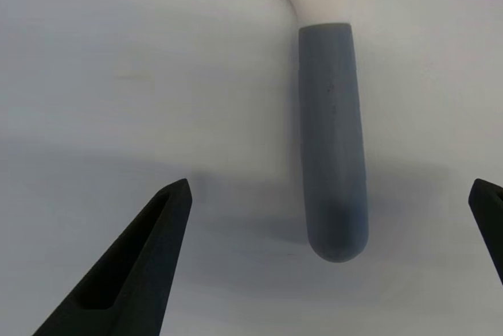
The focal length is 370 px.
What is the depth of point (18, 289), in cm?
16.1
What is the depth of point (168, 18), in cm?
12.9
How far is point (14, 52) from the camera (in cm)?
12.9
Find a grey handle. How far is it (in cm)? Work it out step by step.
Location: (333, 159)
Edge pixels: (323, 24), (340, 261)
Span in pixels = sqrt((340 - 323)^2 + (261 - 24)^2) = 238 px
Actual span ≈ 8.5 cm
Depth = focal length * actual span / span in pixels = 370 * 8.5 / 238 = 13.2 cm
